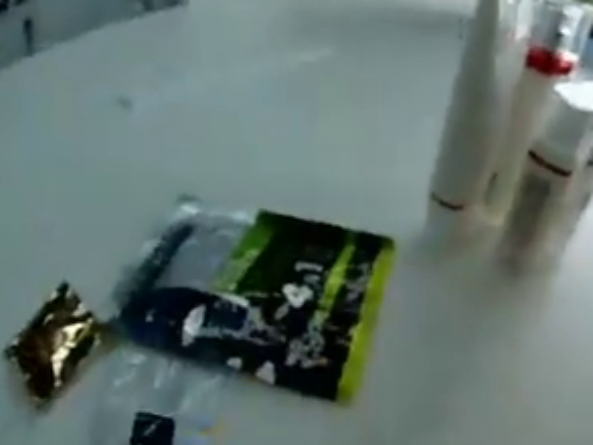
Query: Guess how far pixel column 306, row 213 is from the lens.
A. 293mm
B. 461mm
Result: A.
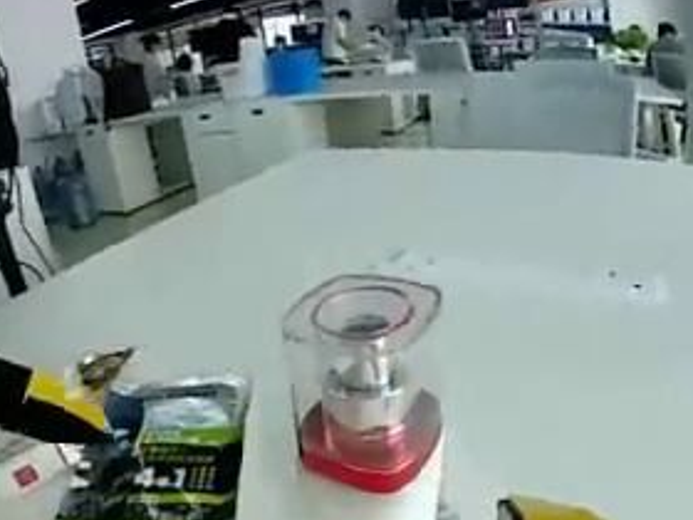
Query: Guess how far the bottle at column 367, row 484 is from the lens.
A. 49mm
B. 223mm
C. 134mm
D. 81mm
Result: C.
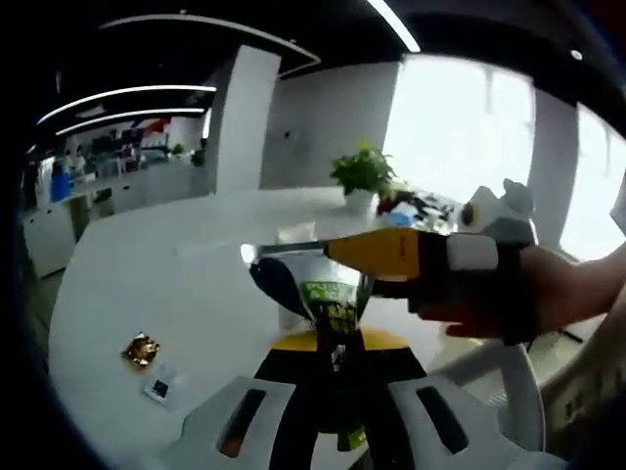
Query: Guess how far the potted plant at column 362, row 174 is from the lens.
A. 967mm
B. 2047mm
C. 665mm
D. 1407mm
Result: A.
